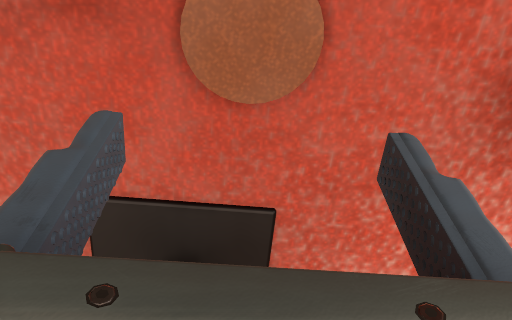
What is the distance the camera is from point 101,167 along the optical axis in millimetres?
136

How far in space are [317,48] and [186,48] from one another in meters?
0.07

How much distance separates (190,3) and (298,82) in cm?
7.3

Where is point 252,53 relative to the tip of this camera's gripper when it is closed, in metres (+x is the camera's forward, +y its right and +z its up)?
(0.092, -0.002, 0.055)

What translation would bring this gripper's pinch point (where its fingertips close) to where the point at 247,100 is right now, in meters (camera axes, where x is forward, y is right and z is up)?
(0.106, -0.005, 0.030)

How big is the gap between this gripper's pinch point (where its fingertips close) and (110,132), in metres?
0.05

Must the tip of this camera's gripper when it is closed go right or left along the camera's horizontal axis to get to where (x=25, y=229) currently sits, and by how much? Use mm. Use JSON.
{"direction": "left", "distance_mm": 49}

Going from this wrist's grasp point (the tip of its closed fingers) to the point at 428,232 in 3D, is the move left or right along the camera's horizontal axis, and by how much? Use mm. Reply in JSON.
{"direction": "right", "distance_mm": 46}

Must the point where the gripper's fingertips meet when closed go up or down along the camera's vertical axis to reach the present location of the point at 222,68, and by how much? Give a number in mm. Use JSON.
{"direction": "up", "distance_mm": 47}

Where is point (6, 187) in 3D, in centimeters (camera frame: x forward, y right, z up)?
(30.8, -16.7, -1.8)

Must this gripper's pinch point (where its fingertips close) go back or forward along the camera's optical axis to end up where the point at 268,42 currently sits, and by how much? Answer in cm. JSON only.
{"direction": "forward", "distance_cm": 8.9}

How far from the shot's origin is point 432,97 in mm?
275

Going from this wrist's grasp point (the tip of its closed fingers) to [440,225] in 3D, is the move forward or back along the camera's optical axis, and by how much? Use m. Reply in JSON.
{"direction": "back", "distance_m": 0.048}

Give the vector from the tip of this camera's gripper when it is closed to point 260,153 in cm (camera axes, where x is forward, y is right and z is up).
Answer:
(13.1, 0.3, -0.1)

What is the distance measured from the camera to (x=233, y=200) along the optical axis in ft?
1.03

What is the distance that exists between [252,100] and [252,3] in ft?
0.18

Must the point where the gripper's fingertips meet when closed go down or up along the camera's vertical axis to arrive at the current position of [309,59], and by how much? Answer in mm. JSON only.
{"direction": "up", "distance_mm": 52}

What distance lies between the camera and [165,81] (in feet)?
0.89

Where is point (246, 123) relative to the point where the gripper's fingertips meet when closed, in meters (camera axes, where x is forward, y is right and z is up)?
(0.120, -0.005, 0.018)

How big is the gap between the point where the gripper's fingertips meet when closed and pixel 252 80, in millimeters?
108
